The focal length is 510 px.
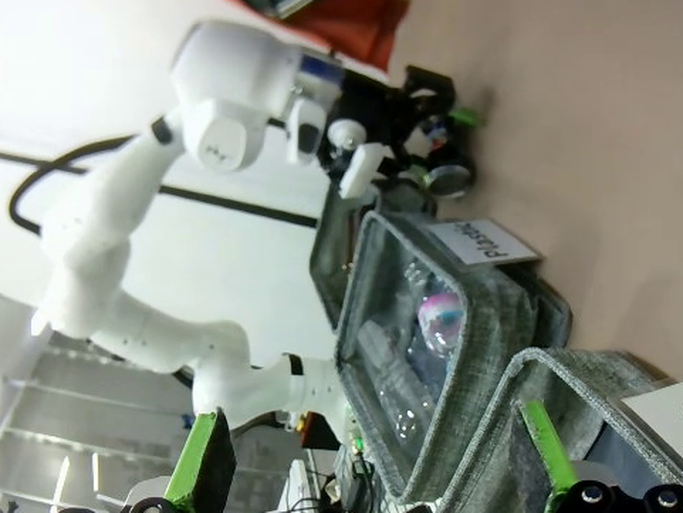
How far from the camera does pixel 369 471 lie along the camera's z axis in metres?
1.00

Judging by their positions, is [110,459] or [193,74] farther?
[110,459]

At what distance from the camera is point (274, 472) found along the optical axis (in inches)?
147.41

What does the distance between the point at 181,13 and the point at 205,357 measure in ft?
2.88

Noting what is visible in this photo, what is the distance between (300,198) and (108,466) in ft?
9.80

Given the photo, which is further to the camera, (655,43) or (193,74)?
(193,74)

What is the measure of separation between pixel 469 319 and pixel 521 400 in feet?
0.24

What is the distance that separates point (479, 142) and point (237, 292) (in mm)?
1297

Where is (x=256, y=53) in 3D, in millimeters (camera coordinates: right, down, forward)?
(-91, -216, 519)

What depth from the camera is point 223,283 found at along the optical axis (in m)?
1.73

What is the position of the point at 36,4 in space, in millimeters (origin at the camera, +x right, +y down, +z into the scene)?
(-829, -685, 1119)

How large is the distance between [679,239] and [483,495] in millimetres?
237

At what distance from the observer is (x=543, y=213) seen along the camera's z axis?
0.46 meters

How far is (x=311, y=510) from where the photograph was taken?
3.726 ft

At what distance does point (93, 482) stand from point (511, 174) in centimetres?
374.7

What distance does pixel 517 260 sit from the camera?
44.9 cm

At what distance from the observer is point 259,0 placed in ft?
3.80

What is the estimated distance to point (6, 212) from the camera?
143.5 cm

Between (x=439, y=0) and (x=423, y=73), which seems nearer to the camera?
(x=423, y=73)

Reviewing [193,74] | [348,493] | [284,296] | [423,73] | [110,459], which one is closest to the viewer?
[193,74]

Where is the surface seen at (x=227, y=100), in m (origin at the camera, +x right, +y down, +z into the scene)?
(-0.124, -0.171, 0.541)

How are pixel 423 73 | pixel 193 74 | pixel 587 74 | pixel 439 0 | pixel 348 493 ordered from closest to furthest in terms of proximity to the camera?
pixel 587 74 < pixel 193 74 < pixel 423 73 < pixel 439 0 < pixel 348 493

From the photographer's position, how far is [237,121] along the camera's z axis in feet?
1.80
